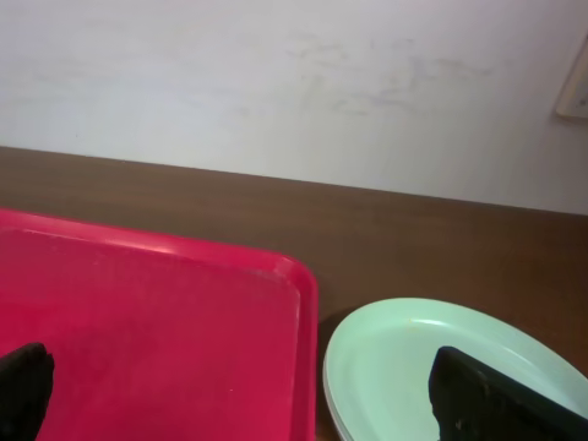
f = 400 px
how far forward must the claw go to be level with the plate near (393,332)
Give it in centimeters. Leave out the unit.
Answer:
19.4
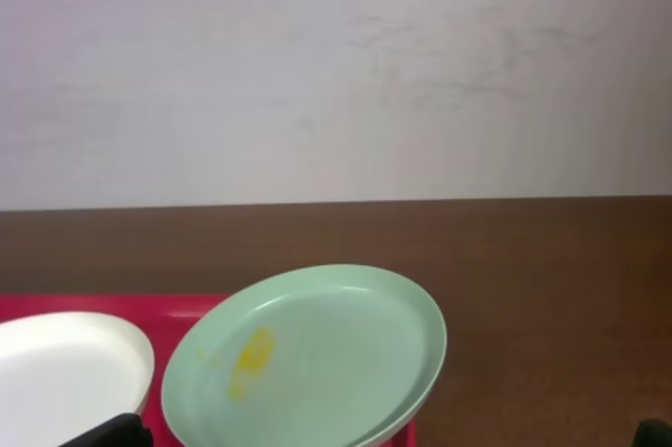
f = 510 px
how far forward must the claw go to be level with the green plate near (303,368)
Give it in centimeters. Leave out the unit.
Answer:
21.3
